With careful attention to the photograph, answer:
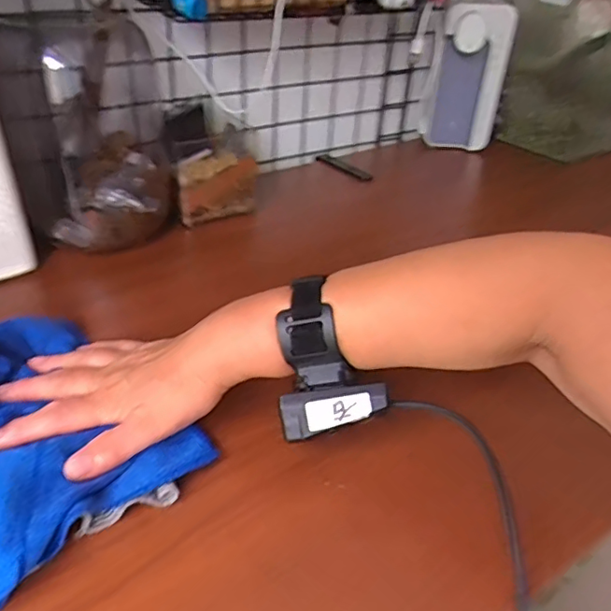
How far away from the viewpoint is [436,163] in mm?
880

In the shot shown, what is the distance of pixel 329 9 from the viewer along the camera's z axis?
0.608 m

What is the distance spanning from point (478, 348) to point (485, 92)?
603mm

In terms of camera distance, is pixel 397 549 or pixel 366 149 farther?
pixel 366 149

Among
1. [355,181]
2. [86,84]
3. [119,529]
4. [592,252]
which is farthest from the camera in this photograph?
[355,181]

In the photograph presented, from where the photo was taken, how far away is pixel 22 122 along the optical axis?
0.509 m

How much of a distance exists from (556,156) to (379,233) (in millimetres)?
272

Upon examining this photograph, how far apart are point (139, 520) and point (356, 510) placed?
0.130 metres

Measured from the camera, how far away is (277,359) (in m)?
0.347

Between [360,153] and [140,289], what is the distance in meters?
0.444

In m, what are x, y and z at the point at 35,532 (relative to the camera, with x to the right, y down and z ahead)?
(-0.146, 0.122, 0.295)

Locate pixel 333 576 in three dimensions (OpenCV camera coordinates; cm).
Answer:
(1.5, 14.8, 30.2)

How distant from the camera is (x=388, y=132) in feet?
2.969

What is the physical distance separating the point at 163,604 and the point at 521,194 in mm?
882

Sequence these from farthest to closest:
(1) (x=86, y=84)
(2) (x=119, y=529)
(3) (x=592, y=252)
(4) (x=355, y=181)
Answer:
(4) (x=355, y=181) > (1) (x=86, y=84) > (2) (x=119, y=529) > (3) (x=592, y=252)

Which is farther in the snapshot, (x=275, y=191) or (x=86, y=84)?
(x=275, y=191)

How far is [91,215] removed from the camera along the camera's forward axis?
1.880 feet

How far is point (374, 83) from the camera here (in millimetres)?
835

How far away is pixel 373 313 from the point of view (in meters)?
0.327

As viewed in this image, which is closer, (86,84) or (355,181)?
(86,84)

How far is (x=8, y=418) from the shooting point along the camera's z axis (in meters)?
0.365

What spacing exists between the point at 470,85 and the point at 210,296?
1.556 ft

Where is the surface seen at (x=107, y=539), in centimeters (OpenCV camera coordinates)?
(-11.3, 13.4, 31.4)
